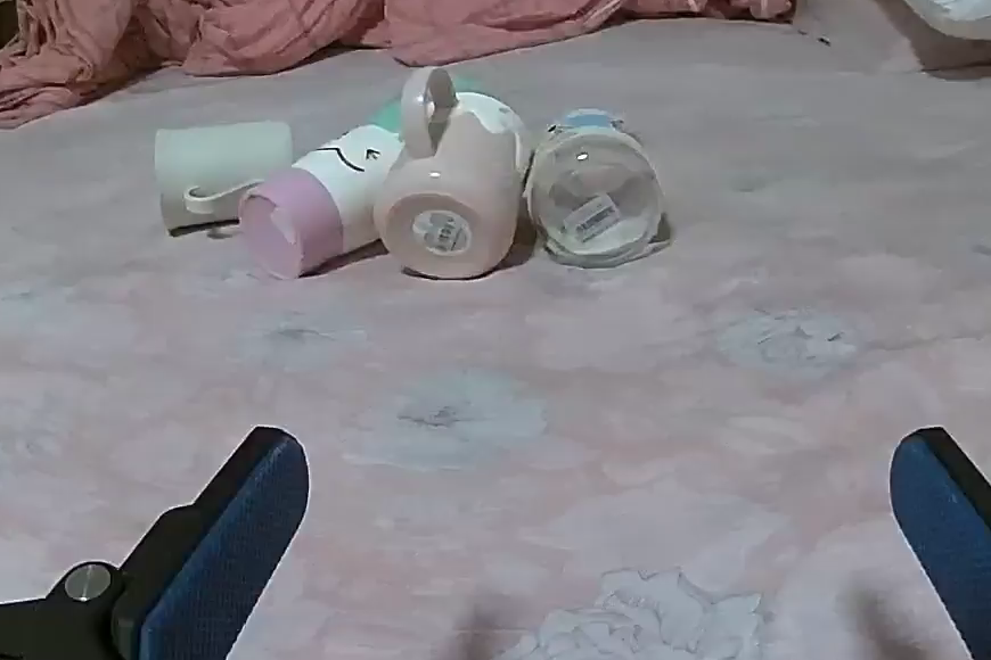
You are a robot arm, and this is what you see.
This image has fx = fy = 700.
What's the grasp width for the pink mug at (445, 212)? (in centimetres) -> I'd say 7.5 cm.
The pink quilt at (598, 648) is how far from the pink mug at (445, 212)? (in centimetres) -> I'd say 26.3 cm.
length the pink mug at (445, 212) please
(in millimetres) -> It comes to about 118 mm.
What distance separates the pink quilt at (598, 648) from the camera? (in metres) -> Close to 0.175 m.
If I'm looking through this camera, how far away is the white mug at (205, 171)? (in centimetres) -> Close to 46.4 cm.
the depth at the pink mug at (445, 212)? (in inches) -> The depth is 15.2 in.
